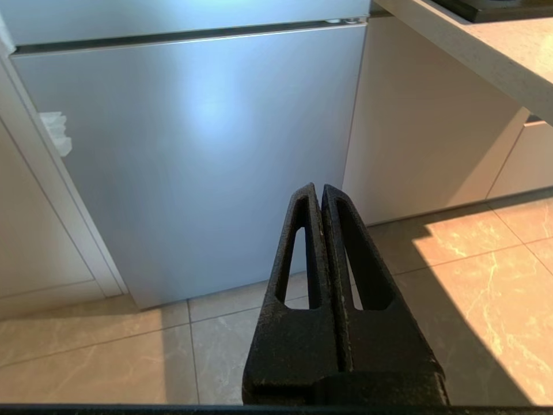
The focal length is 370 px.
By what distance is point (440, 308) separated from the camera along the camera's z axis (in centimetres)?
113.2

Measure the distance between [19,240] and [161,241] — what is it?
1.104ft

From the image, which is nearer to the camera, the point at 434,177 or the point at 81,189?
the point at 81,189

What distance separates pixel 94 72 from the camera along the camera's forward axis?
62.7cm

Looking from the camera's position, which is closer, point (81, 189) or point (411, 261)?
point (81, 189)

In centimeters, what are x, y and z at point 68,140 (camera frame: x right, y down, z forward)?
(-38.4, -12.3, 69.3)

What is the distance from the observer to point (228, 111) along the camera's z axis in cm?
74.3

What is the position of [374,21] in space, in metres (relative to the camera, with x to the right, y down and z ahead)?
(0.202, -0.382, 0.752)

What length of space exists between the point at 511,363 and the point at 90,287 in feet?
4.023

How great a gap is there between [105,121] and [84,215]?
32.3 cm

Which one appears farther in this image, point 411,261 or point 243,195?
point 411,261

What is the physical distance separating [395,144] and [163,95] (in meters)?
0.635

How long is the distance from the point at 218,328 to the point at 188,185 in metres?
0.469

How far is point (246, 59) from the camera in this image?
2.238 ft

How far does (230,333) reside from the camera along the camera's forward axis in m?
1.064

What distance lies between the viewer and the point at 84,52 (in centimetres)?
60.4

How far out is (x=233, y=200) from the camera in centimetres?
90.4

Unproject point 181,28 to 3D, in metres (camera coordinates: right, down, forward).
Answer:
(-0.159, -0.300, 0.624)

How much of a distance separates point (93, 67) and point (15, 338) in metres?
0.843

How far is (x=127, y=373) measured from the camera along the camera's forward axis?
97.2 centimetres

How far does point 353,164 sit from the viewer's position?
3.383 ft
